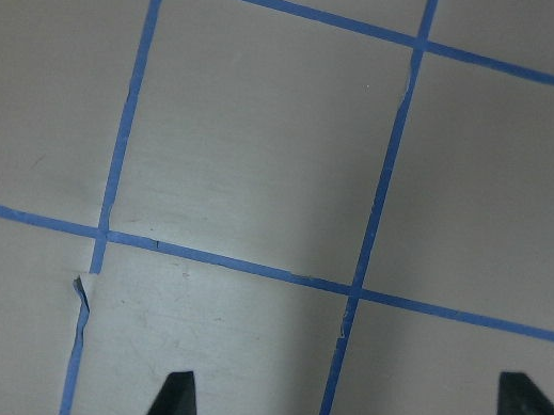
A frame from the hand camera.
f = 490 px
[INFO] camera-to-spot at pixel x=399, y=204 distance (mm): 458
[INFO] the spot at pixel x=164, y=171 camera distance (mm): 461
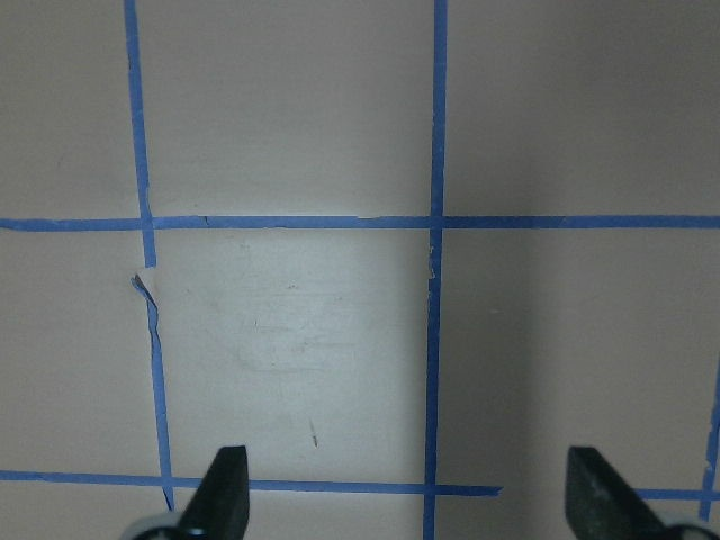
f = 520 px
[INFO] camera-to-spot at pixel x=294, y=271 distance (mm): 439
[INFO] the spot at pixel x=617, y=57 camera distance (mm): 394
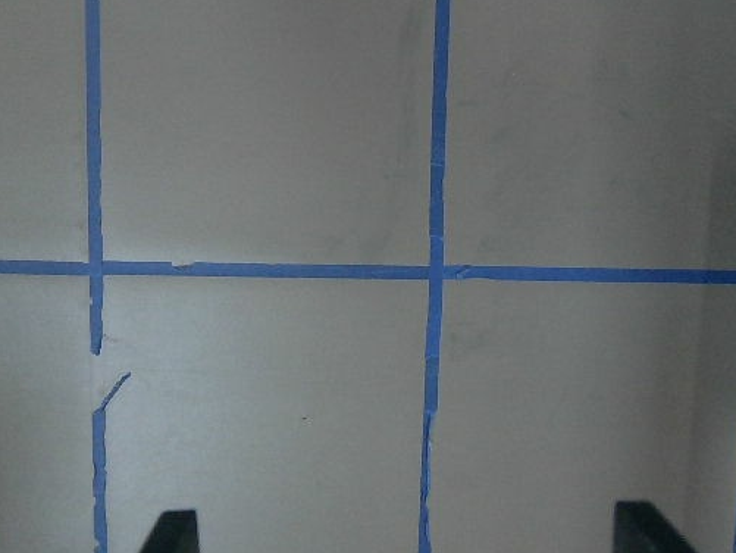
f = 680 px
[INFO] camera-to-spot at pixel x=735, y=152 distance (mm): 488
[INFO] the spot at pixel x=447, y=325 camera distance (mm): 501
